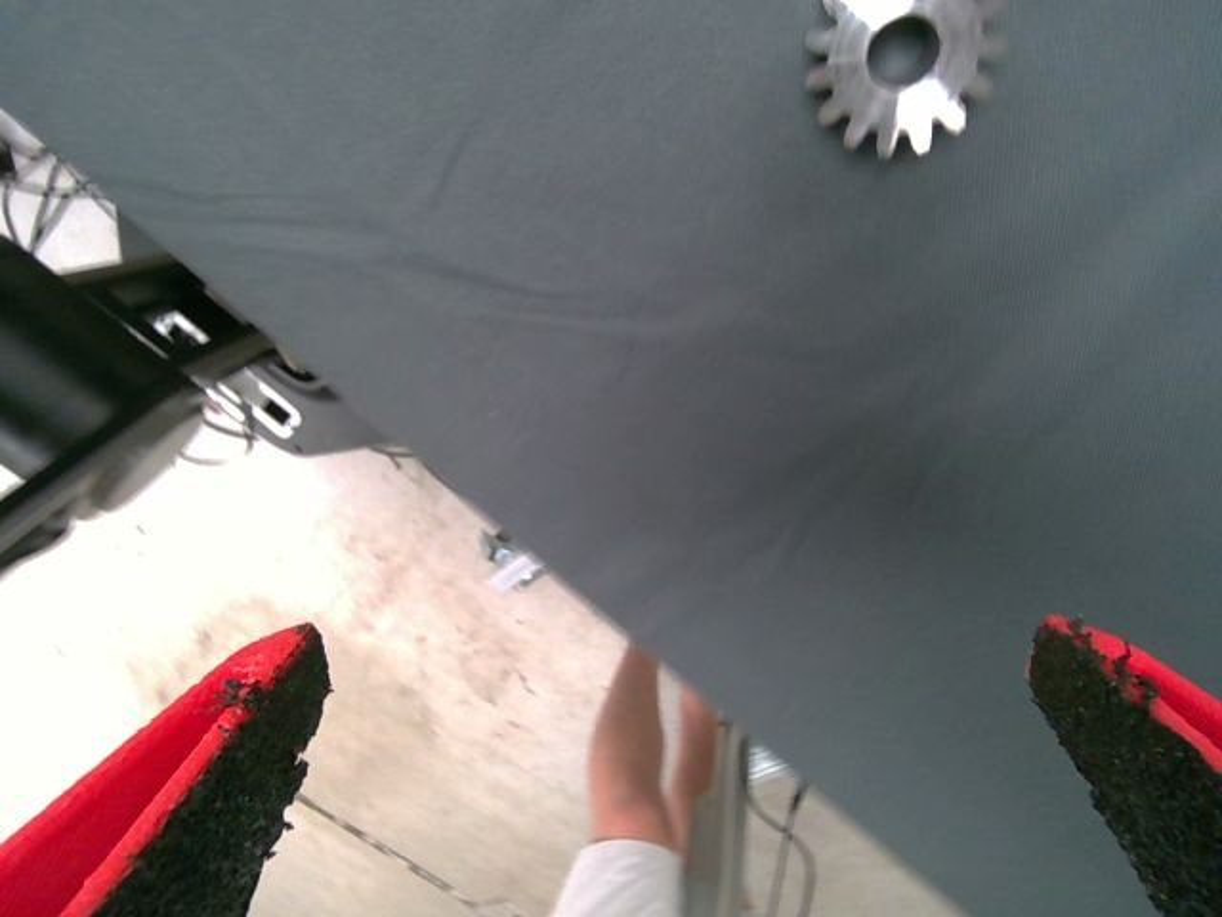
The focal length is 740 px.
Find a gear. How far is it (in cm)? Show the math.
Pixel: (875, 106)
Opposite edges: (808, 79), (988, 79)
Apparent size = 988 - 808 = 180 px
Real size ≈ 3.8 cm
Distance = focal length · real size / apparent size = 740 · 3.8 / 180 = 15.6 cm
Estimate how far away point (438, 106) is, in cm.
20.4
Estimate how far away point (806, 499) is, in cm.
25.2
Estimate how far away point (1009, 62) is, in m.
0.174
